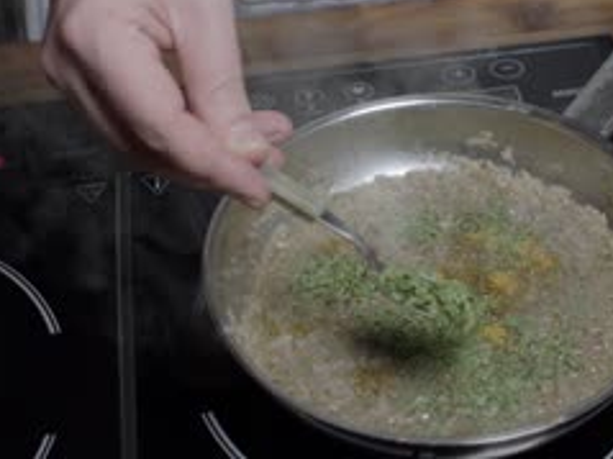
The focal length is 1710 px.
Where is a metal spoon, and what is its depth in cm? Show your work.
Location: (319, 211)
Opposite edges: (265, 167), (383, 265)
Apparent size = √((383 − 265)² + (265 − 167)²) = 153 px
True size ≈ 7.0 cm
Distance = focal length × true size / apparent size = 1710 × 7.0 / 153 = 78.2 cm
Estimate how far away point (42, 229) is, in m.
0.866
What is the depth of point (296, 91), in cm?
93.8
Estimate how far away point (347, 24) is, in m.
0.993
